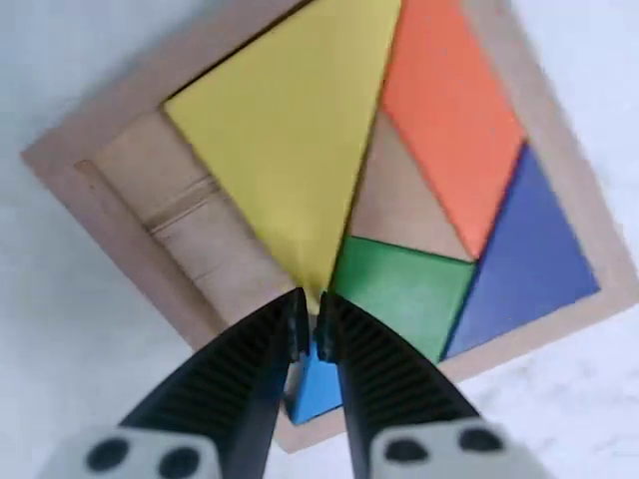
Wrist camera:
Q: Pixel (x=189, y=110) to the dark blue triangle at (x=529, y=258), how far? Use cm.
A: 10.8 cm
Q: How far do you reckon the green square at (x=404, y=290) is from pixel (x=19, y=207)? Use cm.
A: 12.0 cm
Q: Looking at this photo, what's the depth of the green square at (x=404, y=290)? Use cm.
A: 14.3 cm
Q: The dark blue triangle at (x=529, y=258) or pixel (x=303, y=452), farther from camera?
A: Pixel (x=303, y=452)
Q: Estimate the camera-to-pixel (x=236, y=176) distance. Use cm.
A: 12.8 cm
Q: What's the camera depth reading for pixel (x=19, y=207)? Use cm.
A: 13.5 cm
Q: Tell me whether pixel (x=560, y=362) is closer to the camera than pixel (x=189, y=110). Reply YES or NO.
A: NO
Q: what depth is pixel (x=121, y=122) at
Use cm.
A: 12.5 cm
